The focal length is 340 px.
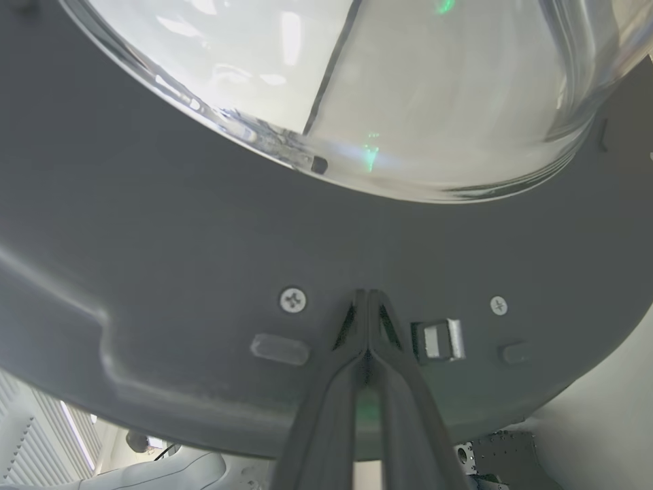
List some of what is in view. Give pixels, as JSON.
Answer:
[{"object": "latch", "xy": [439, 340]}]

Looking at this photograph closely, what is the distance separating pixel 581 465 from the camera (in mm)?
467

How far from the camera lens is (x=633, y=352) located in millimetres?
413

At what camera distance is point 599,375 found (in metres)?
0.458

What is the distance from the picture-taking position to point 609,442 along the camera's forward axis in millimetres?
431

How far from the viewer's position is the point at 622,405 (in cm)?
42.1

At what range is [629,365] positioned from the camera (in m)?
0.416

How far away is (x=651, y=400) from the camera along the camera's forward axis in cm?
38.5

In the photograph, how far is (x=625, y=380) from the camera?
1.377 ft
